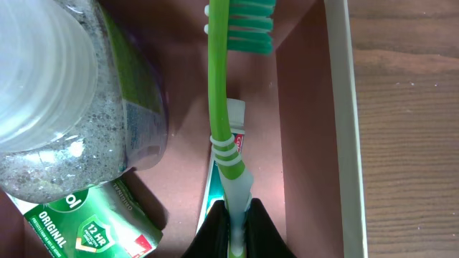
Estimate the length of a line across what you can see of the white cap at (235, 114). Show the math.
Physical size ≈ 1.9 cm
Edge pixels: (235, 99), (235, 126)
Apparent size = 126 − 99 = 27 px
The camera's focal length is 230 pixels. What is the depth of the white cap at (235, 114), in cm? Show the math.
Depth = focal length × physical size ÷ apparent size = 230 × 1.9 ÷ 27 = 16.2 cm
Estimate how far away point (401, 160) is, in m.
0.191
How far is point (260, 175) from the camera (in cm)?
17.7
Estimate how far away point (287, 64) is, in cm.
15.8
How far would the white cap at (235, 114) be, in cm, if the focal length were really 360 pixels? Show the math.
Depth = focal length × physical size ÷ apparent size = 360 × 1.9 ÷ 27 = 25.3 cm
